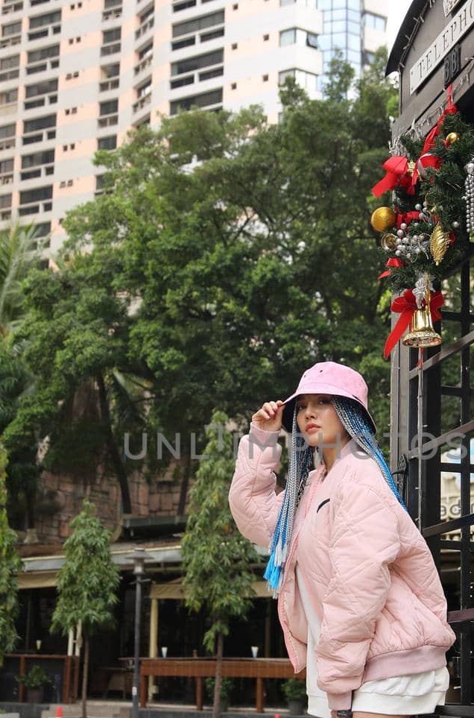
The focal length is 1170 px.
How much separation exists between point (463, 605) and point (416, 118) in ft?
6.56

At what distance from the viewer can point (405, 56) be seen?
5127 mm

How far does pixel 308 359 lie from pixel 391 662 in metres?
22.8

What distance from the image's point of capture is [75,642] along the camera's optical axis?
2709 cm

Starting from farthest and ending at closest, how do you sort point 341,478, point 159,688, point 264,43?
point 264,43 → point 159,688 → point 341,478

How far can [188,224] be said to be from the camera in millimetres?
28197

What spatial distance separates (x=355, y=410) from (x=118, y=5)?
240 feet

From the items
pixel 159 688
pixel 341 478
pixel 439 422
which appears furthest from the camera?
pixel 159 688

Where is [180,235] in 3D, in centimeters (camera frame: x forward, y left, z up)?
(2798, 132, 289)

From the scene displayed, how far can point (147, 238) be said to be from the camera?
29.1m

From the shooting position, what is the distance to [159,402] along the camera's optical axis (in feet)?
95.1

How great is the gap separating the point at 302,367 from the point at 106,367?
224 inches

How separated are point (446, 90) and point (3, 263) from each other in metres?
36.3

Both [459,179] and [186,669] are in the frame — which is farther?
[186,669]

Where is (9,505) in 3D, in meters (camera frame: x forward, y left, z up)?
(34.36, 6.66, -4.28)

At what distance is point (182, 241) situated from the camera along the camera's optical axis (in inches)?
1094

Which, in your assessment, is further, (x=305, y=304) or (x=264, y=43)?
(x=264, y=43)

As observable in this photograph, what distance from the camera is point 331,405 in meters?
4.01

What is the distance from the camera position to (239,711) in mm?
23050

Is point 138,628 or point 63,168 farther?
point 63,168

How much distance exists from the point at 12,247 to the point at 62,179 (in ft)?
108

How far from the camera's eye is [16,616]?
24443 millimetres

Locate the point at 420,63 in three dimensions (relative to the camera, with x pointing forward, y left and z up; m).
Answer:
(4.87, -0.76, 1.21)
